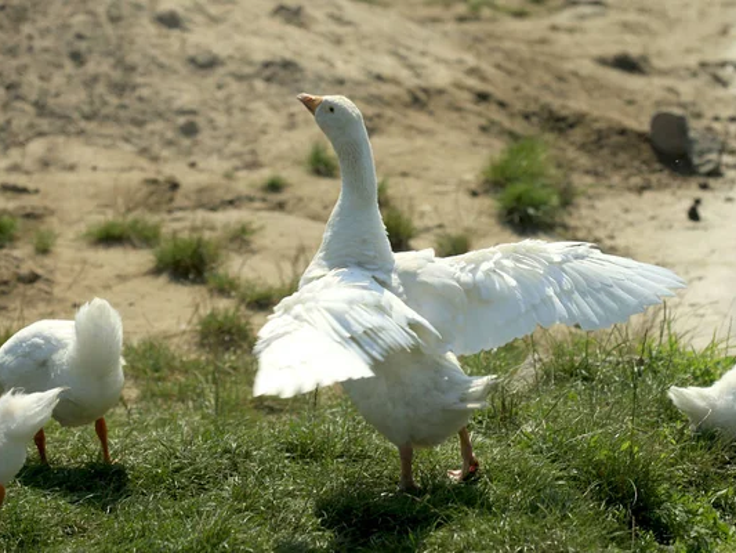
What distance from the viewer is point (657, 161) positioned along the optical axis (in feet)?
34.5

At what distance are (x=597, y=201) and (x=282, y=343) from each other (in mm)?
6229

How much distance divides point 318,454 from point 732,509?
2100mm

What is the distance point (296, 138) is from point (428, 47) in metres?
2.70

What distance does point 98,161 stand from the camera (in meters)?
9.90

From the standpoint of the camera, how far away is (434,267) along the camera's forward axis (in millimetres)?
5116

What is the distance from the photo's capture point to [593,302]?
5.03m

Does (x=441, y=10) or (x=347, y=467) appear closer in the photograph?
(x=347, y=467)

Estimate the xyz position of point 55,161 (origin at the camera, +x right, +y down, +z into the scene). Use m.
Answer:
(-2.93, -1.08, 9.87)

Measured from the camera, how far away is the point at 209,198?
9546 millimetres

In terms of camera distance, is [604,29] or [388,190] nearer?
[388,190]

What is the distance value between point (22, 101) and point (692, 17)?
9.20 metres

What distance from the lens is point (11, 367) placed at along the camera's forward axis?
5.56m

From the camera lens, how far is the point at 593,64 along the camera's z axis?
41.5 ft

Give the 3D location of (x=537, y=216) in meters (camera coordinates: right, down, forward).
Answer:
(1.50, -0.53, 9.27)

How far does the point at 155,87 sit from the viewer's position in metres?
10.5

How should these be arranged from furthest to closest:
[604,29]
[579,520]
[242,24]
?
[604,29], [242,24], [579,520]

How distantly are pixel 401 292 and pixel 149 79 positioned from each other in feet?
20.9

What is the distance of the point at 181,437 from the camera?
5551mm

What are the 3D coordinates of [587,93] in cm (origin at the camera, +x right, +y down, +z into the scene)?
(248, -207, 1184)

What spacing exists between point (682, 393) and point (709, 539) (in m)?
0.93

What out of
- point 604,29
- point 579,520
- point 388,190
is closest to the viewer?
point 579,520

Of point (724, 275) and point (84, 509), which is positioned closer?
point (84, 509)
